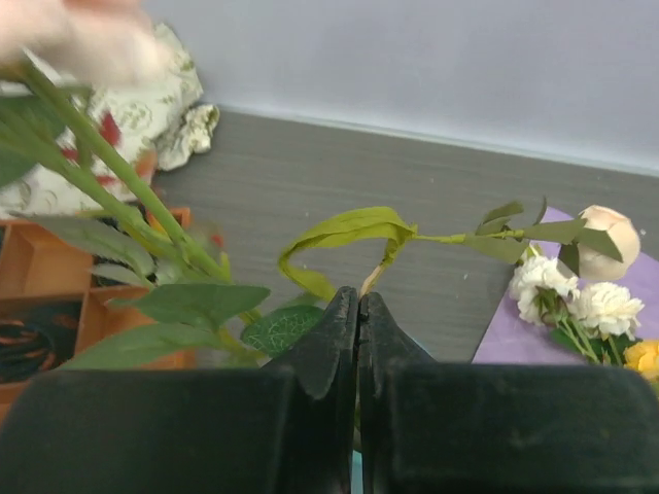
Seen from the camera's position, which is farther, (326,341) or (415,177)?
(415,177)

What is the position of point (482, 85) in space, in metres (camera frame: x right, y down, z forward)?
(0.198, -0.208, 0.561)

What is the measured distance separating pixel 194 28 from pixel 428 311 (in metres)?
0.447

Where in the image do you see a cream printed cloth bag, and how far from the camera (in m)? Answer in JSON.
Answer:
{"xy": [144, 113], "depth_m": 0.514}

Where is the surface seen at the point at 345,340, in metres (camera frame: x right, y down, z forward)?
(0.004, 0.021, 0.099)

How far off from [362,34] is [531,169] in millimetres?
291

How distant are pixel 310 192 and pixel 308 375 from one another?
49.1 centimetres

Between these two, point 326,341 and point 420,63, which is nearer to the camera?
point 326,341

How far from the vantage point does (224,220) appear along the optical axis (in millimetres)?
534

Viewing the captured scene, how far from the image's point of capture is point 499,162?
60.4 cm

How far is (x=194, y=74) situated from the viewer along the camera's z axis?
23.72 inches

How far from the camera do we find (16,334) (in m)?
0.377

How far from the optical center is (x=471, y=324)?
0.473m

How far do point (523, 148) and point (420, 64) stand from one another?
8.18 inches

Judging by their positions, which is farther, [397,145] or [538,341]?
[397,145]

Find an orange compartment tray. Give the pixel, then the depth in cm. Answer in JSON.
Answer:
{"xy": [30, 269], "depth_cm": 48.7}

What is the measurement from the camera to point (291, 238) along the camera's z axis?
0.525 m

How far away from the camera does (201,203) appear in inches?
21.50

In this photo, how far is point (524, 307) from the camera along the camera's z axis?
0.450m
